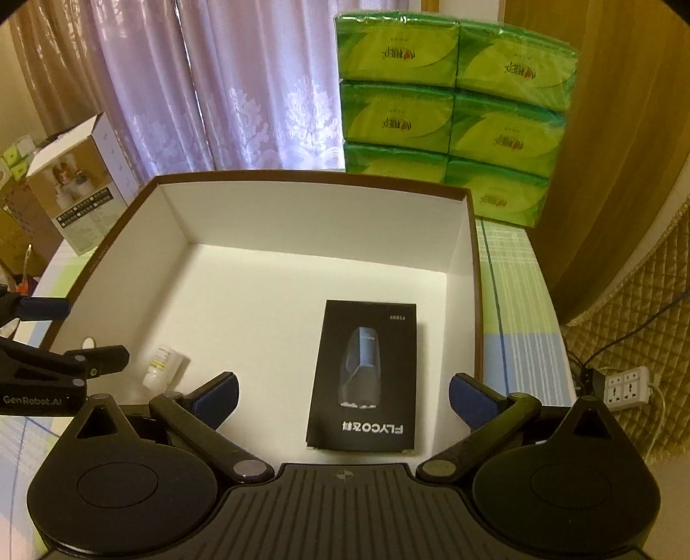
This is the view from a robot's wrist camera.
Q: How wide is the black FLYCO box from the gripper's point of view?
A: 3.1 in
